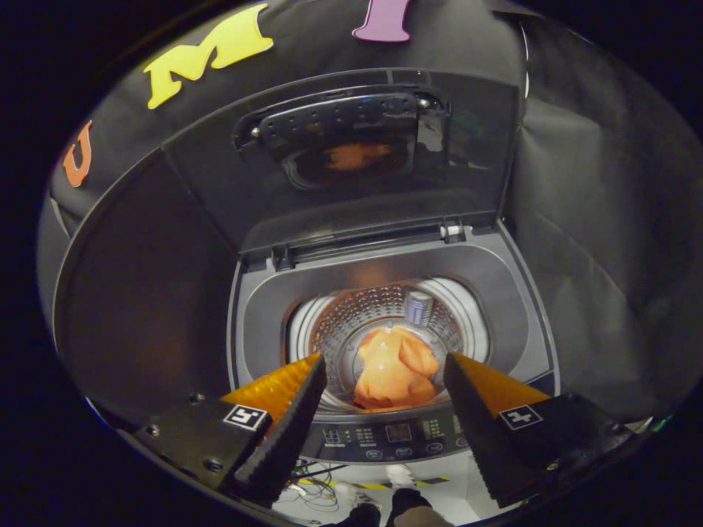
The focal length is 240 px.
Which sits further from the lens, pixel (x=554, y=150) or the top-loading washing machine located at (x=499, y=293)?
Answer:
pixel (x=554, y=150)
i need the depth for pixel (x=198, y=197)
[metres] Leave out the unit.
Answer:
0.228
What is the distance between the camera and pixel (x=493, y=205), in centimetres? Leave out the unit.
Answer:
25.0
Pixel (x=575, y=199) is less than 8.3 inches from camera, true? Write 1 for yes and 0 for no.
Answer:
0
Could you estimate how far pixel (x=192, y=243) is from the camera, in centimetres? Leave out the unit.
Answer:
26.3
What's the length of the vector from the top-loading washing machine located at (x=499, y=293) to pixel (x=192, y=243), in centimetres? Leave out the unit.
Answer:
40.2
